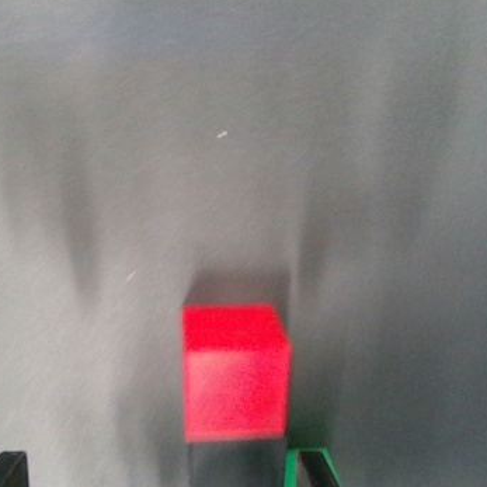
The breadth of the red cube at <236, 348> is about 3.4 cm.
